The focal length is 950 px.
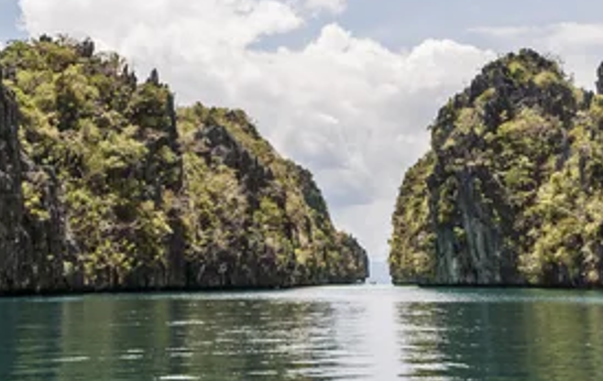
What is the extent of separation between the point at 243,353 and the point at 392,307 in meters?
45.7

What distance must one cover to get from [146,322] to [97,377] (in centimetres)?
2689

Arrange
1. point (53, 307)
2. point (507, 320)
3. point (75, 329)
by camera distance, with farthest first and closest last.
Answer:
point (53, 307) → point (507, 320) → point (75, 329)

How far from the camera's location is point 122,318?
56.1 metres

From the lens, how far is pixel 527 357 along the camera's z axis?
104ft

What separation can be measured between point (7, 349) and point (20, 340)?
443cm

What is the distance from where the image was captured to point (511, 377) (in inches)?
1033

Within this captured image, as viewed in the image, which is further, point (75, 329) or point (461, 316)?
point (461, 316)

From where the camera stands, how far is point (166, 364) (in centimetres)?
2883

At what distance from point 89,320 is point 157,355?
22.6 meters

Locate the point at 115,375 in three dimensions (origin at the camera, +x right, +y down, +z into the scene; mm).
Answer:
(-4992, 4936, 25682)

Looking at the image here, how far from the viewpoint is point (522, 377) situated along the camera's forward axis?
26.2m

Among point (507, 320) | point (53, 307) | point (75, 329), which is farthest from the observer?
point (53, 307)

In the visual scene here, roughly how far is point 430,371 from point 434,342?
35.7ft

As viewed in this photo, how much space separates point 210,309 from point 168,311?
5.12 m

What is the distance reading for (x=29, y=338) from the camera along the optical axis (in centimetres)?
3918

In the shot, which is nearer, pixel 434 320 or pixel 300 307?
pixel 434 320

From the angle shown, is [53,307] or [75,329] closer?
[75,329]

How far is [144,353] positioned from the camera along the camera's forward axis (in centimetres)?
3251

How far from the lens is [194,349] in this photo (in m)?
34.3

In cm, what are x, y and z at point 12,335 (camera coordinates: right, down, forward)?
(-1229, 618, 4023)

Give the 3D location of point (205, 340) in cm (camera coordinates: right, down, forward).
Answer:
(-387, 596, 3855)

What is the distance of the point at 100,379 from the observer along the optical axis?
2459 centimetres
